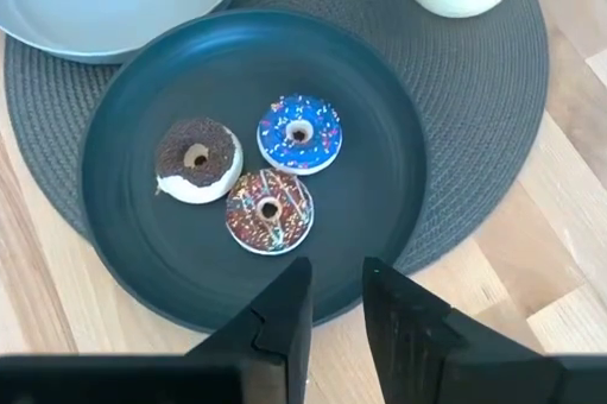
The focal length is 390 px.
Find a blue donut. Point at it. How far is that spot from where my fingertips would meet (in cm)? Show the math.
Where the fingertips would meet: pixel (345, 280), depth ≈ 10.9 cm
Blue donut: pixel (298, 128), depth ≈ 22.8 cm
Forward = object depth − fingertip depth = 22.8 − 10.9 = 11.9 cm
Right of the fingertips ≈ -1.6 cm
Down from the fingertips ≈ -6.9 cm
Distance = √(forward² + right² + down²) = √(11.9² + (-1.6)² + (-6.9)²) = 13.8 cm
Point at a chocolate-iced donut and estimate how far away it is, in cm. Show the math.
Location: (201, 158)
Edge pixels: (179, 199), (218, 122)
Apparent span = √((218 − 179)² + (199 − 122)²) = 86 px
Real span ≈ 5.0 cm
Depth = focal length × real span ÷ apparent span = 390 × 5.0 ÷ 86 = 22.7 cm
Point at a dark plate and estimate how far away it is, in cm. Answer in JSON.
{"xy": [238, 58], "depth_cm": 24.6}
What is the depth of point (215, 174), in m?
0.215
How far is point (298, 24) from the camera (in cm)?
24.0
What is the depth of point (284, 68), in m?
0.247
